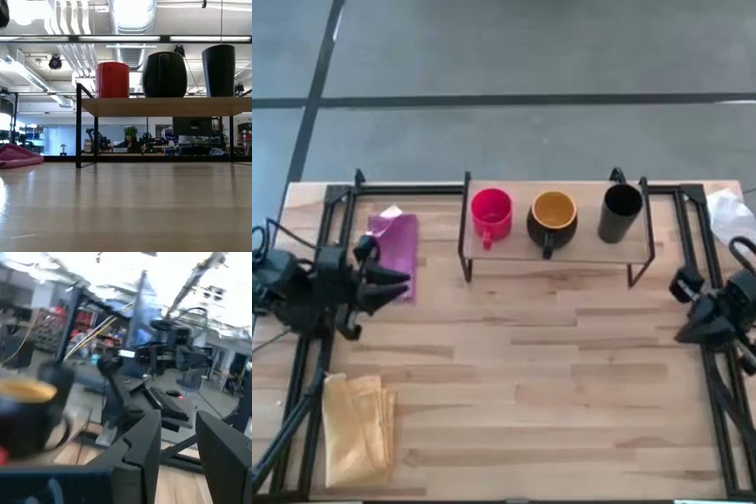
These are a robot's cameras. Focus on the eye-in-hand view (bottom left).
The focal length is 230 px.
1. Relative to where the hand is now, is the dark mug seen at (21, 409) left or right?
left
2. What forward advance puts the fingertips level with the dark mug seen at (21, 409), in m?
around 0.196 m
